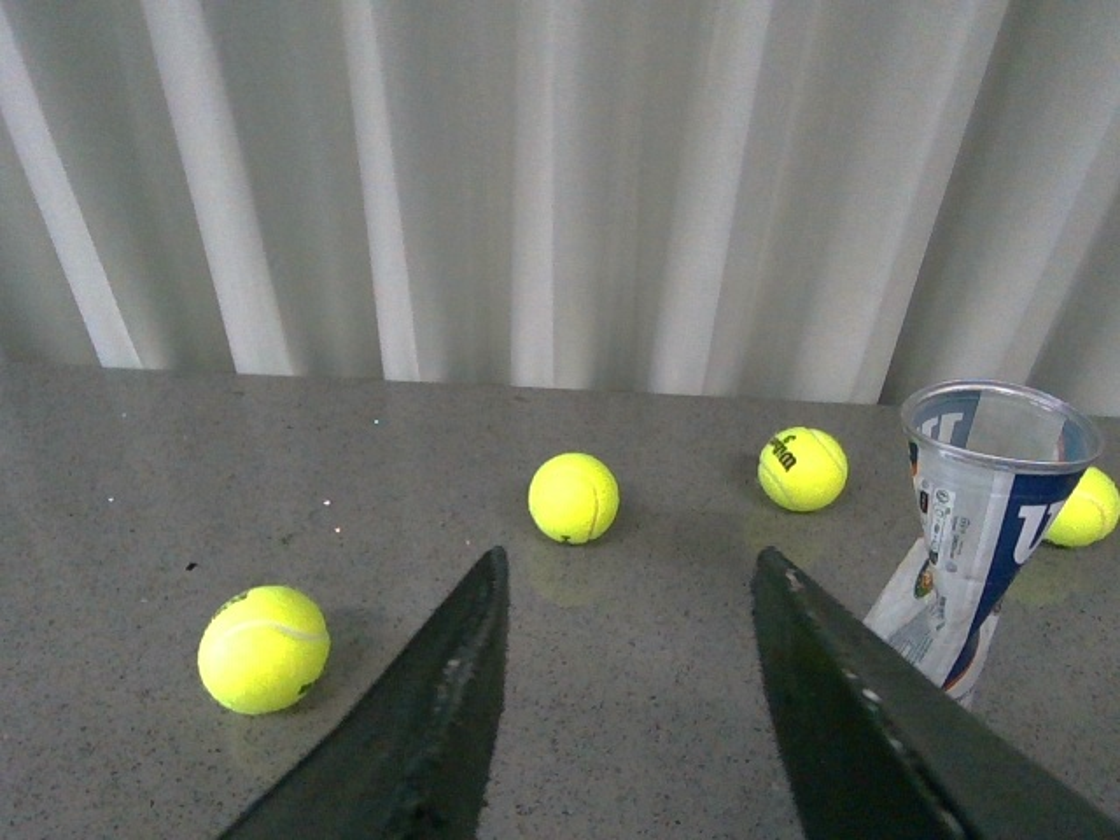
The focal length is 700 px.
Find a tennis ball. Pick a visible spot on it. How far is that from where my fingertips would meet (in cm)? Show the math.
Where the fingertips would meet: at (620, 577), depth: about 10.2 cm
Tennis ball: at (266, 643), depth: about 36.6 cm
Forward = object depth - fingertip depth = 36.6 - 10.2 = 26.4 cm
Right of the fingertips: about -16.3 cm
Down from the fingertips: about 9.1 cm
Distance = sqrt(forward^2 + right^2 + down^2) = sqrt(26.4^2 + (-16.3)^2 + 9.1^2) = 32.3 cm
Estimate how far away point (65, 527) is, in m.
0.52
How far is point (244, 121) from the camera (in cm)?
60.6
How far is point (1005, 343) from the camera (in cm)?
68.6
